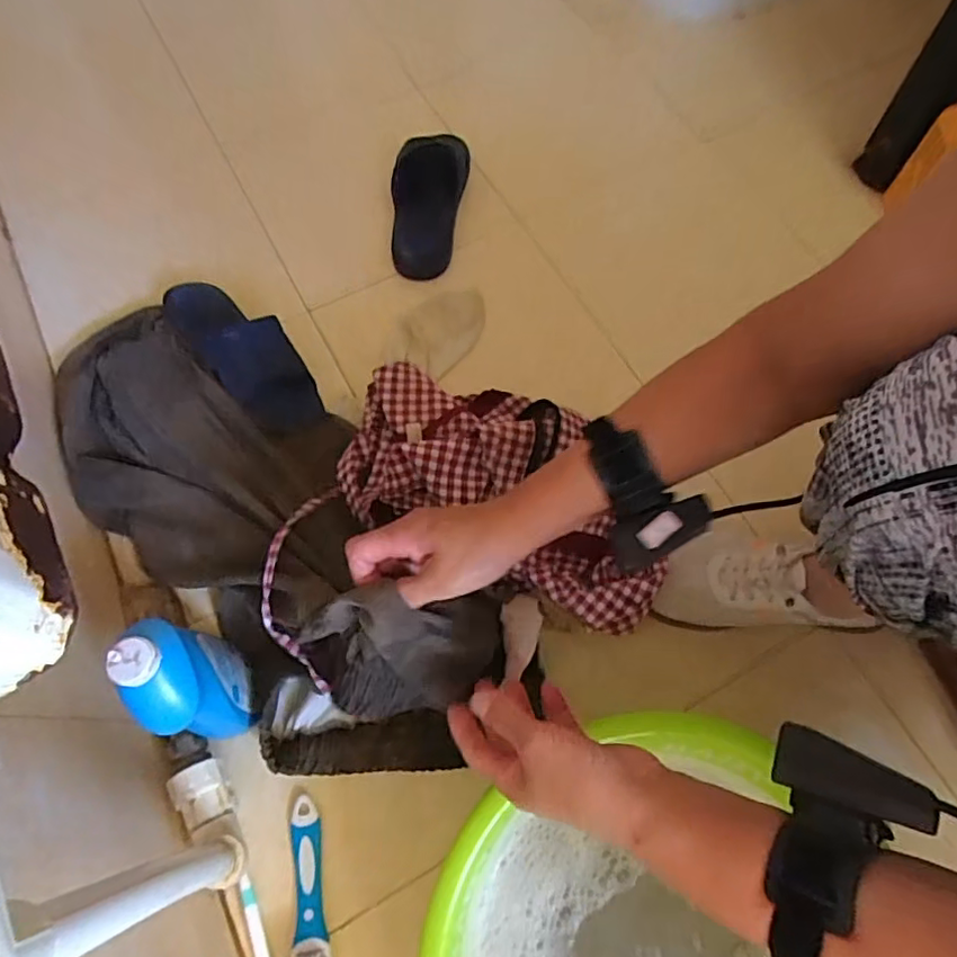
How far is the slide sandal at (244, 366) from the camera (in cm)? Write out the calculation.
Endpoints: (187, 282), (312, 422)
Actual span: about 20.8 cm
Span in pixels = sqrt((312 - 187)^2 + (422 - 282)^2) = 188 px
Focal length: about 630 px
Distance from the camera = focal length * actual span / span in pixels = 630 * 20.8 / 188 = 69.7 cm
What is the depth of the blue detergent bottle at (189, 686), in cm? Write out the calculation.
Endpoints: (106, 675), (249, 675)
Actual span: about 11.5 cm
Span in pixels = 249 - 106 = 143 px
Distance from the camera = focal length * actual span / span in pixels = 630 * 11.5 / 143 = 50.7 cm
